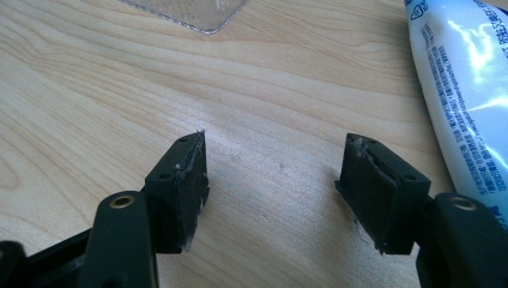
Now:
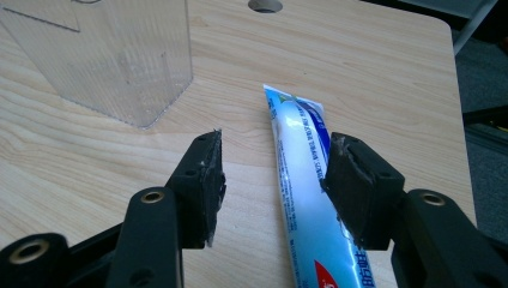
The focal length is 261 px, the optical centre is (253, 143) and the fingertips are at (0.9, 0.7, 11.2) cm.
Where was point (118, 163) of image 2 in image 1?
[174, 76]
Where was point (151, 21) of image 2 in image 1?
out of view
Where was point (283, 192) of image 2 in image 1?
[454, 127]
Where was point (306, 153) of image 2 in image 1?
[499, 64]
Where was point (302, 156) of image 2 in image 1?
[491, 68]
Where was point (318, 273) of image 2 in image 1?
out of view
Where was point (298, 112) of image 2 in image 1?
[476, 4]
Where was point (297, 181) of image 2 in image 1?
[486, 111]
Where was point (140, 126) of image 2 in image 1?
[204, 30]
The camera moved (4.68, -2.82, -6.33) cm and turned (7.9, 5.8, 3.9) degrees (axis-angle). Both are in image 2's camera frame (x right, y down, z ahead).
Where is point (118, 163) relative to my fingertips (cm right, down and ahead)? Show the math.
Same point in image 1: (174, 76)
Lens distortion: small
Without the rotation = (174, 76) rotated by (-7.9, -5.8, -3.9) degrees = (143, 118)
Parallax in y = 118 - 163 = -45 px
Pixels from centre = 118 - 143 = -25 px
Depth = (focal length * move down - pixels from centre * move ahead) / parallax = (261 * (-2.82) - (-25) * (-6.33)) / (-45) = (-736.02 - 158.25) / (-45) = -894.27 / (-45) = 19.9 cm
Right of the camera = (x - centre x) * depth / focal length = (118 - 253) * 19.9 / 261 = -10.3 cm
Down from the camera = (y - centre y) * depth / focal length = (163 - 143) * 19.9 / 261 = 1.5 cm
From the fingertips = (right, down, depth) - fingertips = (-10.3, 1.5, 19.9) - (0.9, 0.7, 11.2) = (-11.2, 0.8, 8.7) cm
If I closed now, would that point be between the fingertips? no
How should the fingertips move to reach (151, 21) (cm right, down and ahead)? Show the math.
Same point in image 1: out of view, so can't triangulate
Estimated depth ≈ 17.2 cm
Right of the camera = (x - centre x) * depth / focal length = (151 - 253) * 17.2 / 261 = -6.7 cm
Down from the camera = (y - centre y) * depth / focal length = (21 - 143) * 17.2 / 261 = -8.0 cm
From the fingertips = (right, down, depth) - fingertips = (-6.7, -8.0, 17.2) - (0.9, 0.7, 11.2) = (-7.6, -8.7, 6.0) cm
If I closed now, would that point be between the fingertips? no
